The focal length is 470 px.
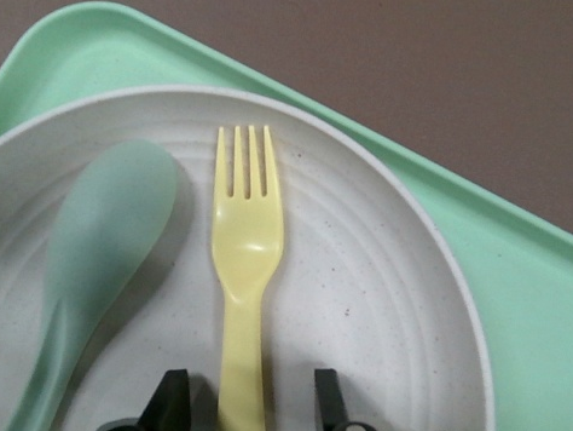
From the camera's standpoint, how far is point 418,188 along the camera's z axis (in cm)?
16.6

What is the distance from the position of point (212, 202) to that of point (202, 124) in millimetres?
26

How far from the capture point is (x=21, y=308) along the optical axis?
0.500 feet

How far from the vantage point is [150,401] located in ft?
0.451

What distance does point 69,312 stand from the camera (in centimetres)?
13.9

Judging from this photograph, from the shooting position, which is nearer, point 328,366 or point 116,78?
point 328,366

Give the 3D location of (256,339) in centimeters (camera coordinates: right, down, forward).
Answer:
(-0.9, 3.9, 14.7)

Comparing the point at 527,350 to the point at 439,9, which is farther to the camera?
the point at 439,9

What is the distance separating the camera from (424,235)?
0.452ft

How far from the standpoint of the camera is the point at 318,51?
7.27 inches

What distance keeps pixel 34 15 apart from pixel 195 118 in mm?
96

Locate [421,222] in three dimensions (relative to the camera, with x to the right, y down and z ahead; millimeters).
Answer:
(39, 2, 136)

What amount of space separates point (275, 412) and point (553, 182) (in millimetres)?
130

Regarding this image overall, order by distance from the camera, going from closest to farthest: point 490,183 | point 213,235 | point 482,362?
point 482,362, point 213,235, point 490,183

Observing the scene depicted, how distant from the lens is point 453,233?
0.167 m

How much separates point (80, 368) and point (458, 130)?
0.523 feet

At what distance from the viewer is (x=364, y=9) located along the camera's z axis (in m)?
0.187

